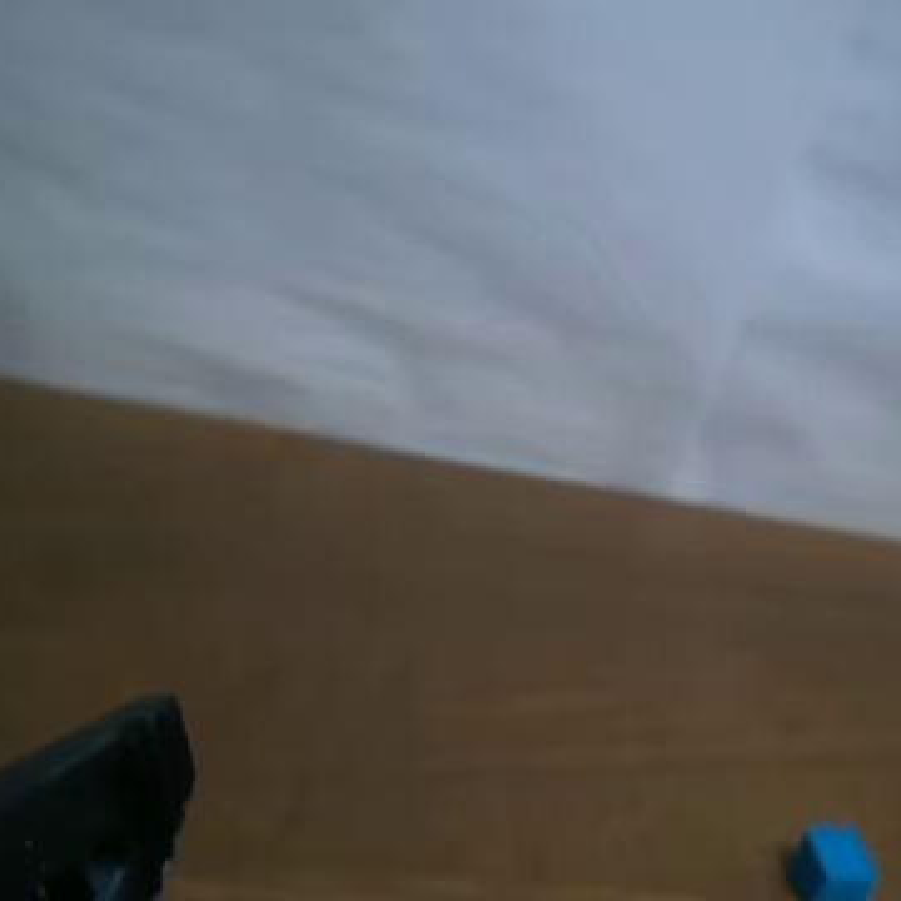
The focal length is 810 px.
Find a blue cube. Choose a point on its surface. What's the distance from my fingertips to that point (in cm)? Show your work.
Where the fingertips would meet: at (571, 751), depth ≈ 9.7 cm
Blue cube: at (832, 867), depth ≈ 36.9 cm
Forward = object depth - fingertip depth = 36.9 - 9.7 = 27.2 cm
Right of the fingertips ≈ 12.0 cm
Down from the fingertips ≈ 15.4 cm
Straight-line distance = sqrt(forward^2 + right^2 + down^2) = sqrt(27.2^2 + 12.0^2 + 15.4^2) = 33.5 cm
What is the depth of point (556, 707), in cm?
45.0
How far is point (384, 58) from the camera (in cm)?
54.1
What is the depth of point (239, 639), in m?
0.427
